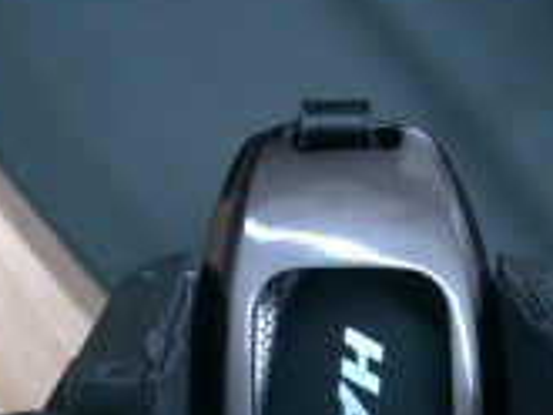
How much more depth does the spot at pixel (x=15, y=92) have than the glossy black car key fob located at (x=346, y=386)? [centimeters]
Not visible? Then just say n/a.
9.8 cm

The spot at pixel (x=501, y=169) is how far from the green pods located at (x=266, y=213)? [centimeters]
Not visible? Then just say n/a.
n/a

distance the spot at pixel (x=11, y=319) and the spot at pixel (x=316, y=269)
[centimeters]
10.3 cm

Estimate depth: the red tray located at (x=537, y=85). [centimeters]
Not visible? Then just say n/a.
n/a

Estimate the distance that separates the spot at pixel (x=480, y=299) and the spot at pixel (x=346, y=65). [centimeters]
11.2 cm

